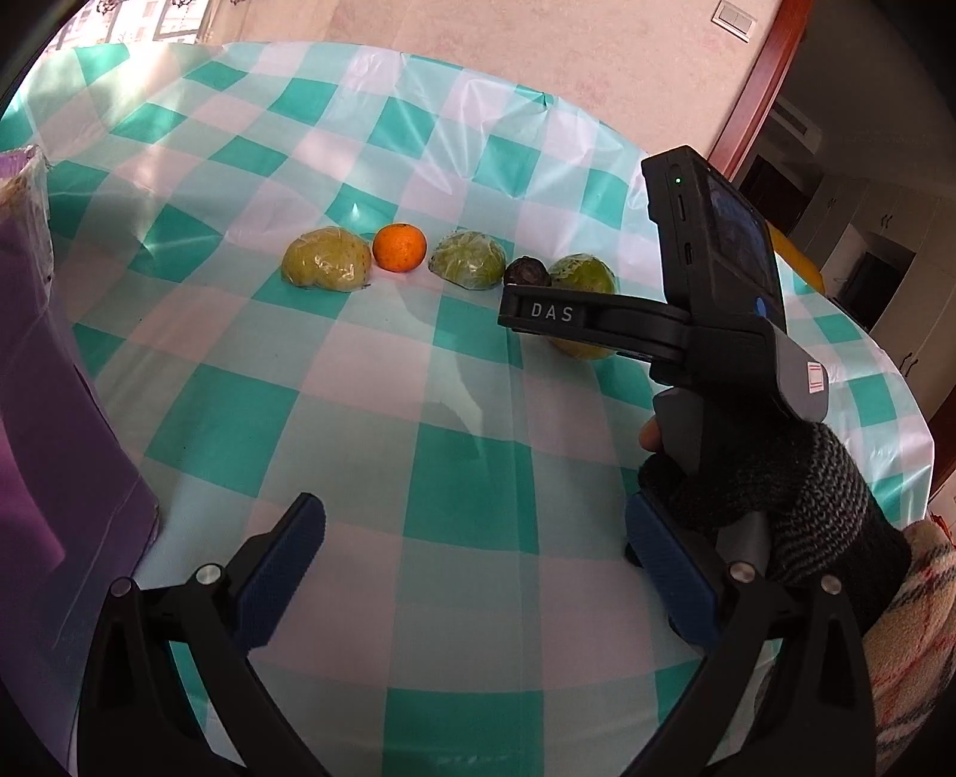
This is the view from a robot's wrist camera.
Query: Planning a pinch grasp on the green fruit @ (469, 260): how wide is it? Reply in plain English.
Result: About 53 millimetres across.
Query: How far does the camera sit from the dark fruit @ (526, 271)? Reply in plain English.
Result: Roughly 271 millimetres.
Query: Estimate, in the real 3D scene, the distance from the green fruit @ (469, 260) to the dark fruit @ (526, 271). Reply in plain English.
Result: approx 46 millimetres
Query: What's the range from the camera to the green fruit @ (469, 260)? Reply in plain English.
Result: I'd estimate 255 millimetres.
